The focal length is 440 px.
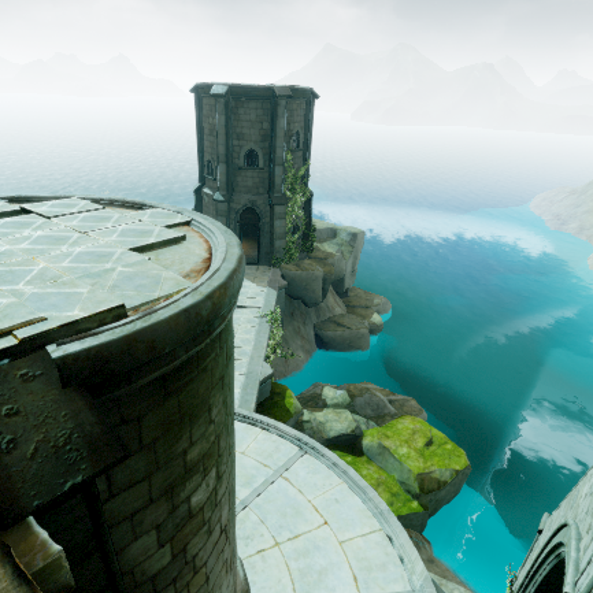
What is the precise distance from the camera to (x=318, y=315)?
97.4 ft

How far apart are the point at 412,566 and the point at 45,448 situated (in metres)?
9.88

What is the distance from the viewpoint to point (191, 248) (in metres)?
5.62

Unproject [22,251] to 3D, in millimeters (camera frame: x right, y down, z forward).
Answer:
(-3120, -494, 4951)

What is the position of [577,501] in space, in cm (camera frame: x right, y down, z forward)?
(414, 306, 633)

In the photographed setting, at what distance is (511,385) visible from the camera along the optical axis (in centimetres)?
3855

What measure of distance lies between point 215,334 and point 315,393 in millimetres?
17720

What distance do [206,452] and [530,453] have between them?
3198 cm

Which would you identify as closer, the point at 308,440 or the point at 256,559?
the point at 256,559

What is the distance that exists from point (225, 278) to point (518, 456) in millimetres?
32354

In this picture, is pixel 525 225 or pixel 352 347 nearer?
pixel 352 347

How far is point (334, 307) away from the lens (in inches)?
1229

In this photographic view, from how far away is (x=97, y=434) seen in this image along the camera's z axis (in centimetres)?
298

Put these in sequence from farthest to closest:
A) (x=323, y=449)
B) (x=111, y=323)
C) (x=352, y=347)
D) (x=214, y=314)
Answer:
(x=352, y=347), (x=323, y=449), (x=214, y=314), (x=111, y=323)

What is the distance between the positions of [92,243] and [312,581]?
343 inches

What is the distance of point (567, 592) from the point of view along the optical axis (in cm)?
401

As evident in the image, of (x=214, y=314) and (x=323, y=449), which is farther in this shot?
(x=323, y=449)

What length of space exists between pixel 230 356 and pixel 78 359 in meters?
2.58

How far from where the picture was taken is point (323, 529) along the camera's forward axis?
1069 centimetres

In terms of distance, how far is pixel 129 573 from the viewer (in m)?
4.40

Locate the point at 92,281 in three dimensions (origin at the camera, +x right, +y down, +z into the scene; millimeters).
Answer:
(-2015, -132, 4279)

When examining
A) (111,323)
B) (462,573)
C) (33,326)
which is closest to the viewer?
(33,326)

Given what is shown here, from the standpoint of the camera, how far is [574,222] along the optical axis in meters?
62.2
